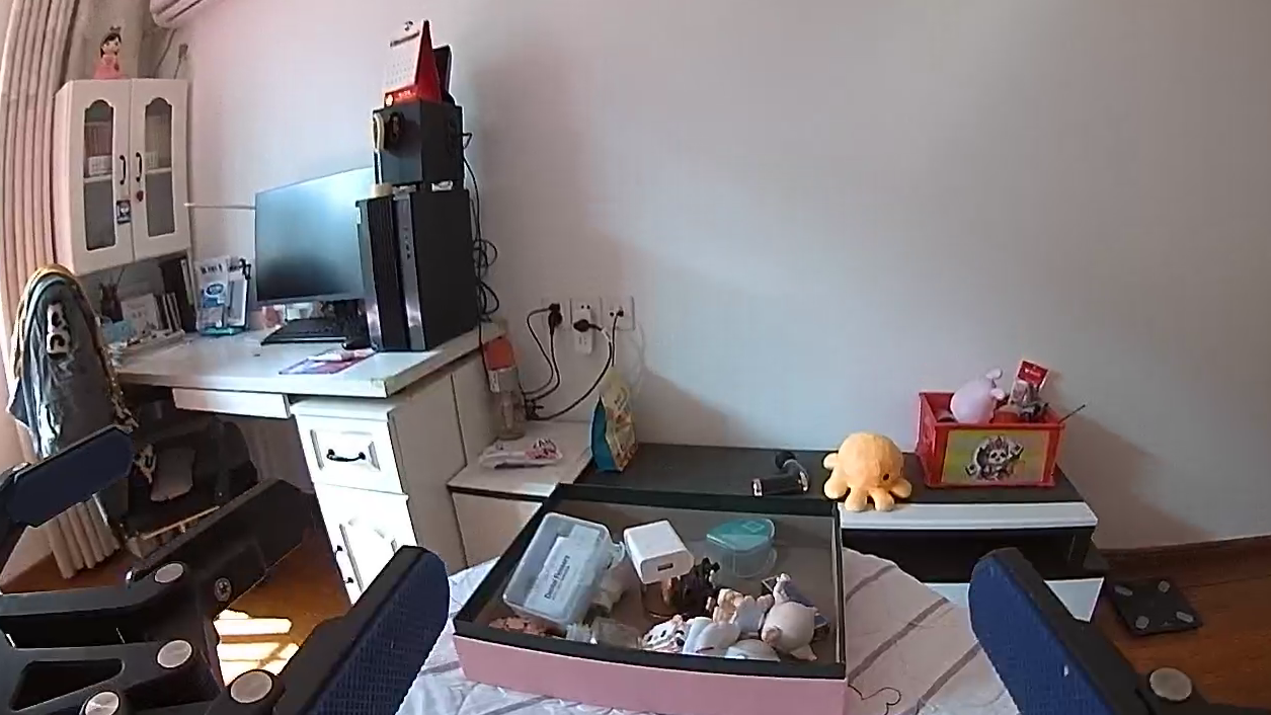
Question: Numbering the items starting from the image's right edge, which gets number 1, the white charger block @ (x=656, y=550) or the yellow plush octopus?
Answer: The yellow plush octopus

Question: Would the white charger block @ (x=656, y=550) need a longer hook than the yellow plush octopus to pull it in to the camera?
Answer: No

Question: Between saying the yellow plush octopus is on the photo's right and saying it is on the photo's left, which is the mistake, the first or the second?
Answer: The second

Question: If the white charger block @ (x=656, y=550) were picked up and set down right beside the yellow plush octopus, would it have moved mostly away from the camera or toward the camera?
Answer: Away from the camera

